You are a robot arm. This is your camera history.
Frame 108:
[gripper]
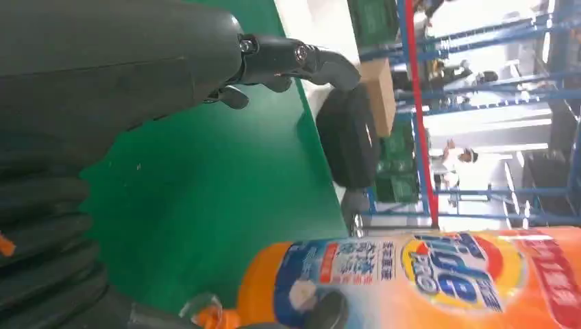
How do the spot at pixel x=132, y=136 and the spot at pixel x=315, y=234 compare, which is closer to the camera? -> the spot at pixel x=132, y=136
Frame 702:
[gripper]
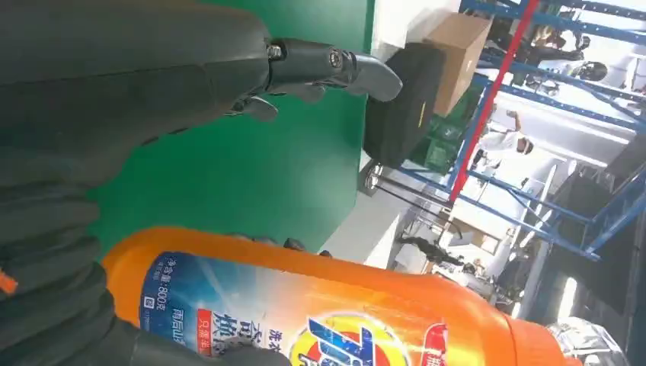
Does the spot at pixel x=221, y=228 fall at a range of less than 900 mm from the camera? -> yes
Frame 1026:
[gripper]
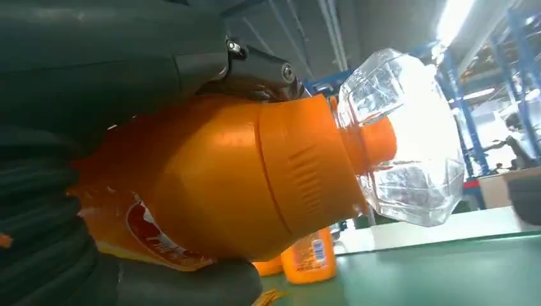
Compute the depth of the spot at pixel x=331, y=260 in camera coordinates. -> 427 mm
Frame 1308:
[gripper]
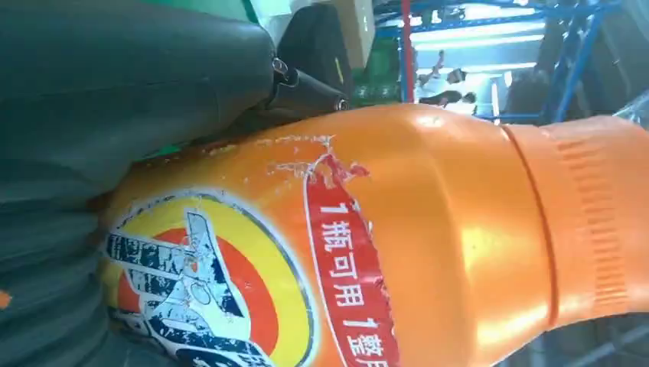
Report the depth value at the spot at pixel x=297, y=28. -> 672 mm
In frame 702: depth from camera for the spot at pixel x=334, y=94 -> 596 mm
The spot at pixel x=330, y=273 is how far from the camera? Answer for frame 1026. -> 420 mm
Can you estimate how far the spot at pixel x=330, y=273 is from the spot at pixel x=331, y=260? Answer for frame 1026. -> 20 mm
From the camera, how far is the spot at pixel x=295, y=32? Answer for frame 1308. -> 669 mm
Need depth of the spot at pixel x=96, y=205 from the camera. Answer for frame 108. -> 287 mm
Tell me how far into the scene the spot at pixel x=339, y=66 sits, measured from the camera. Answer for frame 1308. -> 769 mm
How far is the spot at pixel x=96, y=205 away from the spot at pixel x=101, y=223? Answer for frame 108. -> 19 mm
